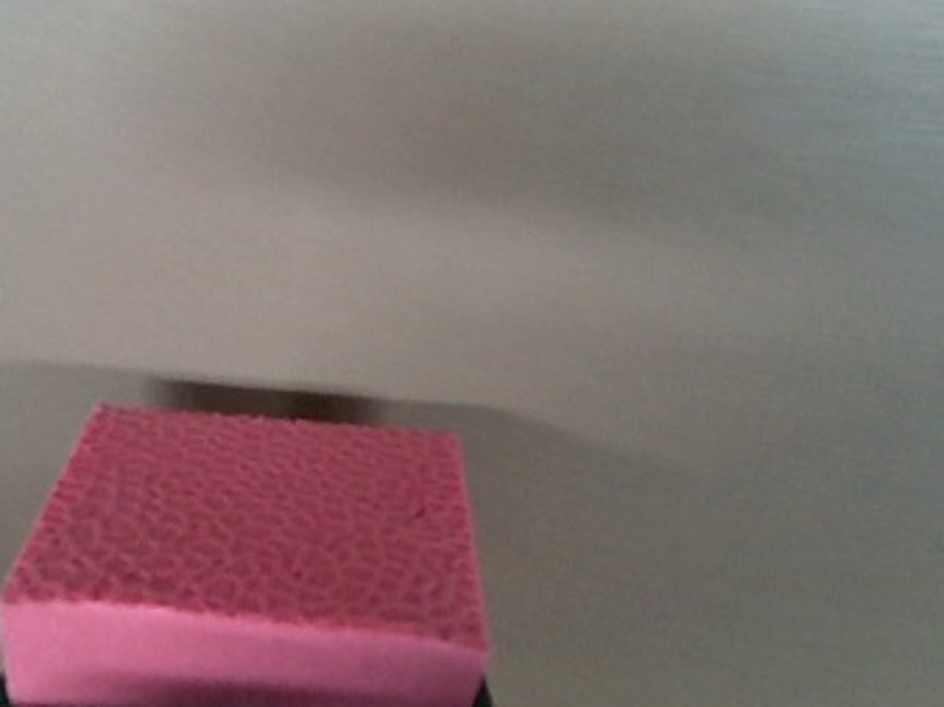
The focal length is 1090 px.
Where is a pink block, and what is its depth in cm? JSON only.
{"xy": [241, 624], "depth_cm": 12.4}
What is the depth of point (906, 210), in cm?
18.9
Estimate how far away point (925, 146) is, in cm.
18.6
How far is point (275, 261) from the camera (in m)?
0.194
